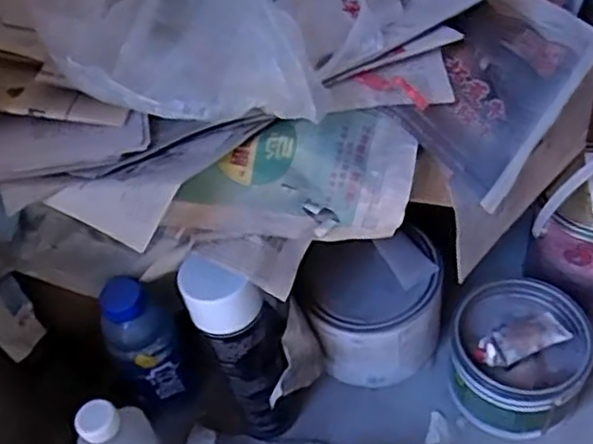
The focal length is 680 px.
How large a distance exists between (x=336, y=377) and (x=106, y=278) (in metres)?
0.284

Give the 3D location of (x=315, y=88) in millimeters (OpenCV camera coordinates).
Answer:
(14, -97, 496)

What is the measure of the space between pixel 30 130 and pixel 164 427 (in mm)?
386

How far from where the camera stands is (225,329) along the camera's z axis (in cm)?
61.1

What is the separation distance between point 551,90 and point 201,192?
1.139ft

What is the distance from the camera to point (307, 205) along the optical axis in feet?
1.825

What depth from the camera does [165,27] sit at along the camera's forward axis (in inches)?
20.73

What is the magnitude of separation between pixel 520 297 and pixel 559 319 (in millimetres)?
50

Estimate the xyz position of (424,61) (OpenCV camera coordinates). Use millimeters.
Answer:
(111, -139, 579)

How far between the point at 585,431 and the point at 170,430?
46.6 cm

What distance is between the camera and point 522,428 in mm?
717

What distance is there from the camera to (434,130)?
22.15 inches

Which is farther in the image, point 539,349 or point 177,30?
point 539,349

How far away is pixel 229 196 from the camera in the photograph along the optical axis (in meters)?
0.550

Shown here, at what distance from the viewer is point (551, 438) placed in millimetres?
735

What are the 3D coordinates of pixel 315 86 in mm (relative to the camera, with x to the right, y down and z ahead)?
(14, -98, 496)

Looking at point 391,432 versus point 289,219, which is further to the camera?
point 391,432

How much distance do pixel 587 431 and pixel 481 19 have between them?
0.465 metres

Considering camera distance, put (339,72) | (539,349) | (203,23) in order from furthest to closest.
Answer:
(539,349)
(339,72)
(203,23)

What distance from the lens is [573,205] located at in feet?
2.415

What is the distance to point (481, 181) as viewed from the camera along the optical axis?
1.829 ft

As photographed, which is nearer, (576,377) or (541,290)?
(576,377)

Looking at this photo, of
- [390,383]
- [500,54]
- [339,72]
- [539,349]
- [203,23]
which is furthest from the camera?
[390,383]
